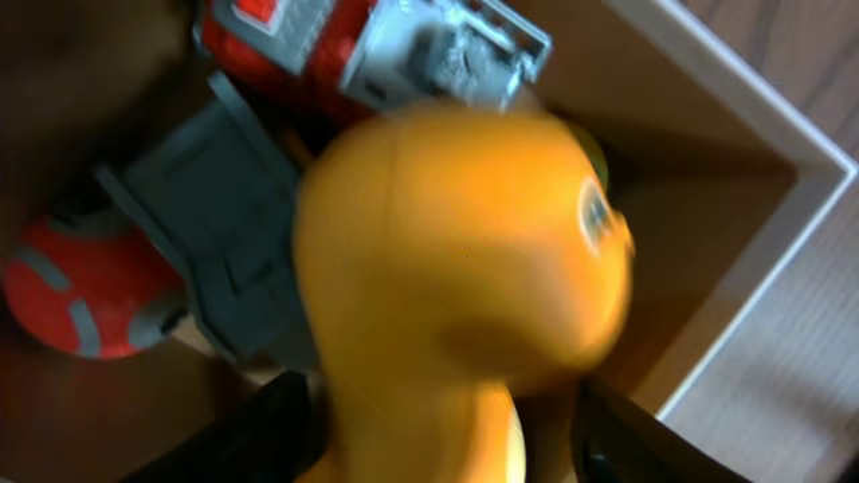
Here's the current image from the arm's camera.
**Question:** Please report the distance between the fingertips and the yellow toy.
**Answer:** Roughly 4.2 cm.

